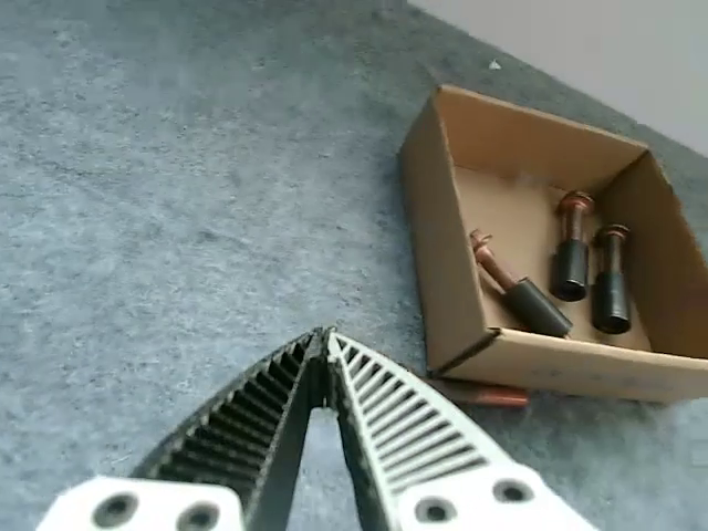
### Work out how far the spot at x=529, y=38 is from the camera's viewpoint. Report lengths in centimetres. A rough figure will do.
About 42 cm

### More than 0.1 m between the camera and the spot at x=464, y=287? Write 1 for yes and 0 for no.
1

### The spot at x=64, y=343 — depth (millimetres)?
About 186 mm

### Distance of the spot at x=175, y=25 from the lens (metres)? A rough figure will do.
About 0.31 m

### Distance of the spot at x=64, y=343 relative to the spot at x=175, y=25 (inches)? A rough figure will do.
About 8 in

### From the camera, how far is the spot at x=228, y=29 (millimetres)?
About 320 mm

